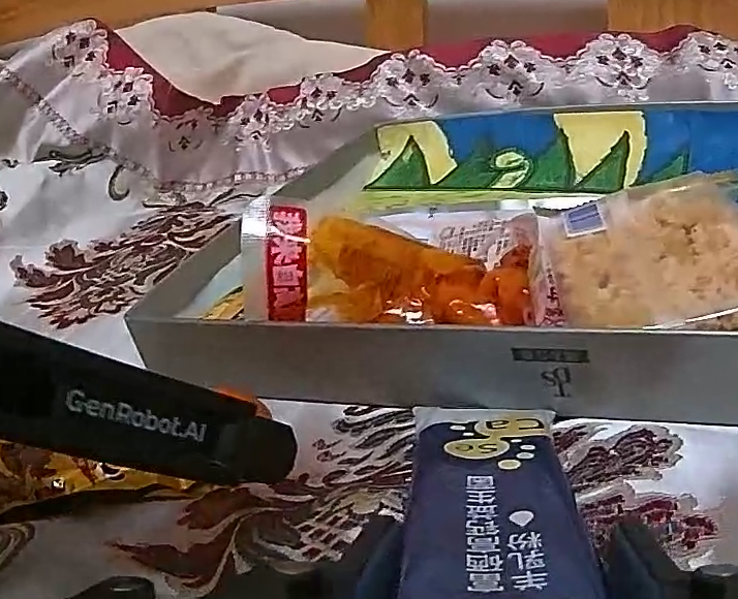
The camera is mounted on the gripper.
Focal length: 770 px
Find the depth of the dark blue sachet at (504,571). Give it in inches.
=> 5 inches
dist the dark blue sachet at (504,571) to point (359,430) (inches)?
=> 6 inches
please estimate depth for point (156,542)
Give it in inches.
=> 8 inches
